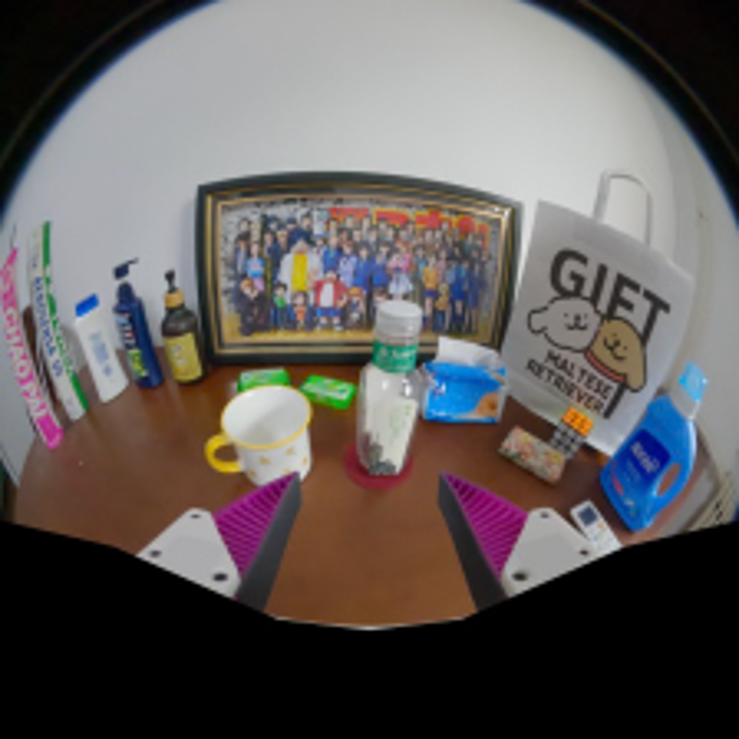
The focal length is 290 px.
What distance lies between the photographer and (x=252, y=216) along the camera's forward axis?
417mm

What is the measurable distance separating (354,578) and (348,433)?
0.205 meters

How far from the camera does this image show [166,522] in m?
0.230

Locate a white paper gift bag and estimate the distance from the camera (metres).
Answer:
(605, 324), 0.313 metres

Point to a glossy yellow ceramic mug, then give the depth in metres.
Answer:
(262, 430), 0.342 metres

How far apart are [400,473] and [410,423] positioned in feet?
0.303

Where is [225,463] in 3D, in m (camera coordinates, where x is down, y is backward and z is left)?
(0.110, -0.289, 0.167)

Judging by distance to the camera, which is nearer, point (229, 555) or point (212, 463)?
point (229, 555)

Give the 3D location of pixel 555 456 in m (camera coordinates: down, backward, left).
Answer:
(0.128, -0.337, -0.265)

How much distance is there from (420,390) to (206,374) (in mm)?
402

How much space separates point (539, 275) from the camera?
37.7 cm

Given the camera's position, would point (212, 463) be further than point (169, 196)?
No

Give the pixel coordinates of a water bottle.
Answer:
(390, 394)

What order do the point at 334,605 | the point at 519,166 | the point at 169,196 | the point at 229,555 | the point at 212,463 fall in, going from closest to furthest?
the point at 229,555
the point at 334,605
the point at 212,463
the point at 169,196
the point at 519,166

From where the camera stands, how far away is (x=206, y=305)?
0.444 meters

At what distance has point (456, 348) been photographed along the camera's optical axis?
0.393 metres

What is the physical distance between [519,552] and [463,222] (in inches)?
20.98

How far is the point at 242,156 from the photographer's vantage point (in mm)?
376

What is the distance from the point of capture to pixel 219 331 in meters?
0.479

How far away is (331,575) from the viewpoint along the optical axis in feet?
0.736
